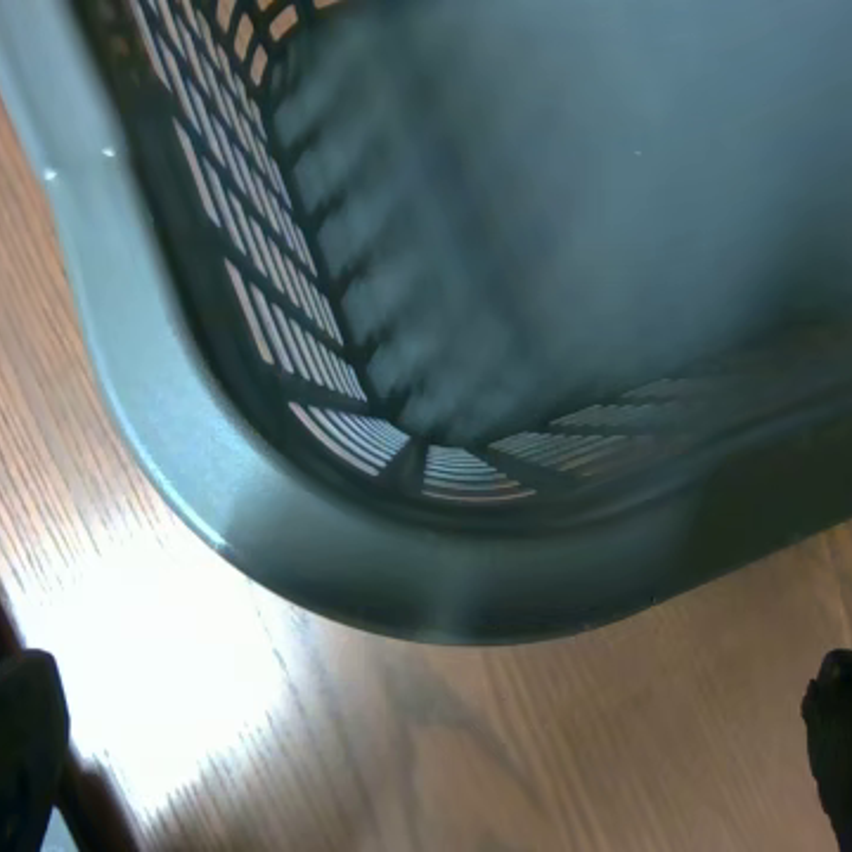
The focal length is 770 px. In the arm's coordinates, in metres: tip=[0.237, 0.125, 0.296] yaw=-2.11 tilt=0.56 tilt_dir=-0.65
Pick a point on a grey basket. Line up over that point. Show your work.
Grey basket: pixel (379, 545)
Spot straight below the gripper: (408, 640)
Offset right in the image: about -0.005 m
Offset up in the image: about 0.017 m
Image right, in the arm's axes = (cos(yaw), sin(yaw)) = (cos(-2.11), sin(-2.11)) = (-0.513, -0.858)
Image up, in the arm's axes = (-sin(yaw), cos(yaw)) = (0.858, -0.513)
Move = offset right * image right + offset up * image up = -0.005 * (-0.513, -0.858) + 0.017 * (0.858, -0.513) = (0.017, -0.004) m
Target = tip + move = (0.237, 0.125) + (0.017, -0.004) = (0.254, 0.121) m
Length of the move = sqrt(0.017^2 + (-0.004)^2) = 0.017 m
Lined up before moving (within 0.02 m)? 0.017 < 0.02, so yes
